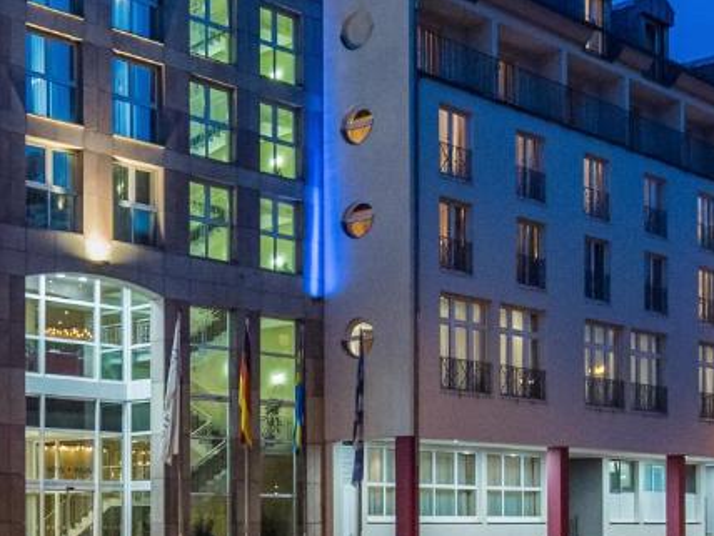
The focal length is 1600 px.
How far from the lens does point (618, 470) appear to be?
62954 millimetres

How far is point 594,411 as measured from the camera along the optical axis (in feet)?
183

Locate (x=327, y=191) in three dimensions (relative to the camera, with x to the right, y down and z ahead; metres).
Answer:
(-0.89, -2.36, 49.61)

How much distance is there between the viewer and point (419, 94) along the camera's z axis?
47.8m

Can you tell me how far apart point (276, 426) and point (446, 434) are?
16.5 ft

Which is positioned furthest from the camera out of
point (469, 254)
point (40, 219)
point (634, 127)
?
point (634, 127)

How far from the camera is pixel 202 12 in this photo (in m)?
46.1

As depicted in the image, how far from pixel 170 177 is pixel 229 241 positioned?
3014 mm

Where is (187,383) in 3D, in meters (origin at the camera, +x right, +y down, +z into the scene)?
(-4.67, 3.19, 44.40)

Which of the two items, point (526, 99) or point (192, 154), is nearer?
point (192, 154)

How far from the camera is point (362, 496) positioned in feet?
158

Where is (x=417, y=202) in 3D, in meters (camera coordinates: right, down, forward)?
(1.77, -1.91, 47.45)

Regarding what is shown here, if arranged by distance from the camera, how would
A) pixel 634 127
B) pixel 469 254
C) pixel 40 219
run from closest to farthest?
pixel 40 219 < pixel 469 254 < pixel 634 127

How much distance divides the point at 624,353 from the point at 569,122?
8.40m

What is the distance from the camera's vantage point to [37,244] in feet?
133

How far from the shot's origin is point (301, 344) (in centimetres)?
4871

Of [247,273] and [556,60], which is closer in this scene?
[247,273]

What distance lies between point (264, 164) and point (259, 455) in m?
8.58

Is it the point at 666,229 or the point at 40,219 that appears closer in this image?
the point at 40,219

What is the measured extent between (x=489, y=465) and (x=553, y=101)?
12506 millimetres

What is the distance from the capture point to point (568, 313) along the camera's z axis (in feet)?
179

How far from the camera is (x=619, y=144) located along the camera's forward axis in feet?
191

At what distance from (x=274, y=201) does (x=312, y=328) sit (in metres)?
4.03
